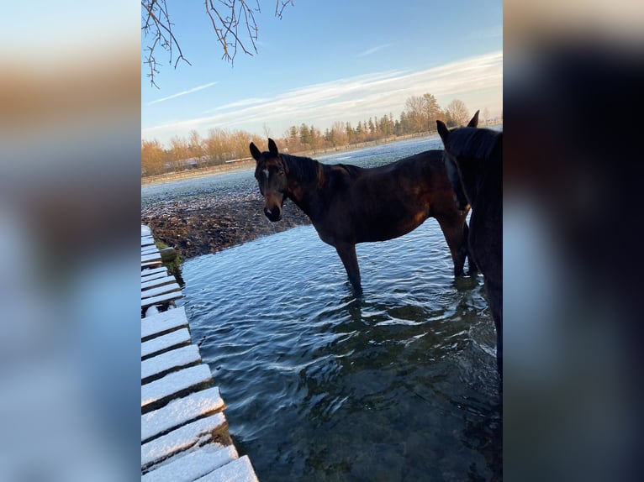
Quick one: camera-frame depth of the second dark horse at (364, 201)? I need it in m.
approx. 4.03m
